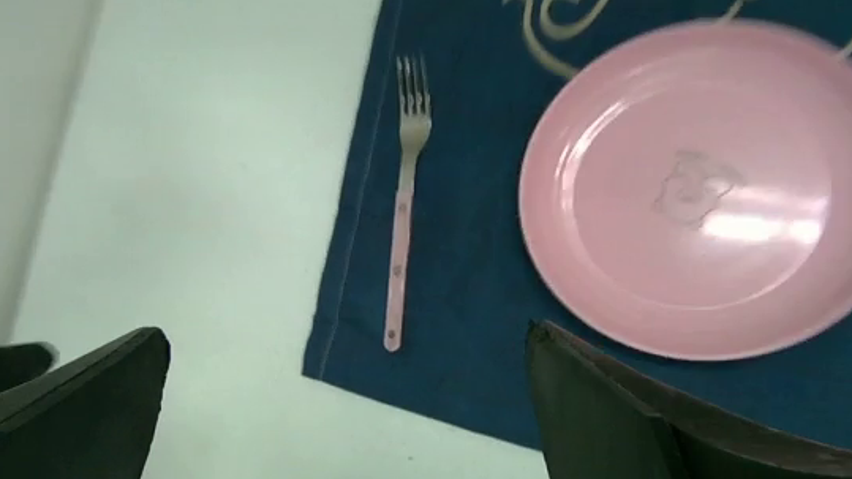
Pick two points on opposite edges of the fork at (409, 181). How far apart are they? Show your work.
Physical span ≈ 20.1 cm
Opposite edges: (402, 330), (415, 58)
Span in the image = sqrt((415 - 402)^2 + (330 - 58)^2) = 272 px
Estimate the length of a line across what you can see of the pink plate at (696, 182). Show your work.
Physical span ≈ 19.6 cm
Opposite edges: (693, 22), (693, 358)
Span in the image = 358 - 22 = 336 px
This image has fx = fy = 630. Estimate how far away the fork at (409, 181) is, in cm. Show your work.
Depth = focal length * physical span / span in the image = 630 * 20.1 / 272 = 46.6 cm
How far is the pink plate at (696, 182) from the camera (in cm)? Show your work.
Depth = focal length * physical span / span in the image = 630 * 19.6 / 336 = 36.8 cm
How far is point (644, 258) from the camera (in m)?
0.375
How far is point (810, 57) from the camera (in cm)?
34.1
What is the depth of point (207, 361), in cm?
51.6
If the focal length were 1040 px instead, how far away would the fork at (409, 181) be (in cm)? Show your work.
Depth = focal length * physical span / span in the image = 1040 * 20.1 / 272 = 76.9 cm
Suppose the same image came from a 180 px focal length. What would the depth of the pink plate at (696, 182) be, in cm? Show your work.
Depth = focal length * physical span / span in the image = 180 * 19.6 / 336 = 10.5 cm
